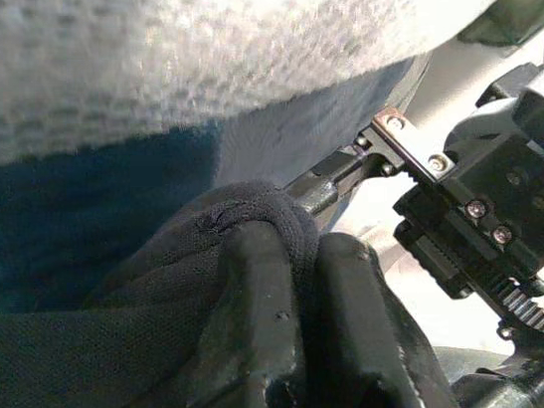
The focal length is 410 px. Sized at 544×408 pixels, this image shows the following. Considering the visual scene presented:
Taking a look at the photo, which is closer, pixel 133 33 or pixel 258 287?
pixel 258 287

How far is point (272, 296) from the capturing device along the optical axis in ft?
0.201

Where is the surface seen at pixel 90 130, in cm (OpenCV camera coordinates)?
(-5.8, -2.3, 12.7)

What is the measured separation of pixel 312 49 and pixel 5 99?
104 millimetres

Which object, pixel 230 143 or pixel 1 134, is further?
pixel 230 143

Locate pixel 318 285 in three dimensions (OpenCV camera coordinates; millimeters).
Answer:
(8, 15, 74)

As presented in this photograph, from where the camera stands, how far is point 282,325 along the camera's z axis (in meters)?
0.057

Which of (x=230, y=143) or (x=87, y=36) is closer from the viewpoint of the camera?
(x=87, y=36)

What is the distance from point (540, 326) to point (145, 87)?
0.462 feet

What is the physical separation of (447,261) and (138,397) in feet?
0.345

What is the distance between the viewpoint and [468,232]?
0.431 feet

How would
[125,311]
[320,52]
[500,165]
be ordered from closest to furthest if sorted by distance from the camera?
[125,311] < [500,165] < [320,52]

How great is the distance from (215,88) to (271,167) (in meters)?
0.148

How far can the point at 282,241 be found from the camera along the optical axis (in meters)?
0.081

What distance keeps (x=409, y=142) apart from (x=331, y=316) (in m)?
0.092

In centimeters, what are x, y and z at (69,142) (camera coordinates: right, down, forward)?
(-6.5, -2.0, 12.7)

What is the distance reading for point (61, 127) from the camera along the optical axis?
0.119m

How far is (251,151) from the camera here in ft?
0.794

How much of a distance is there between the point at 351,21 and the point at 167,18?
0.078 m

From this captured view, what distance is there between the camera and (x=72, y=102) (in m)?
0.112

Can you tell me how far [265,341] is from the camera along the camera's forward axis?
5.5cm

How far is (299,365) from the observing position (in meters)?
0.054

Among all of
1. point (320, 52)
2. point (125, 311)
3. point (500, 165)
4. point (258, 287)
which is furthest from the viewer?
point (320, 52)
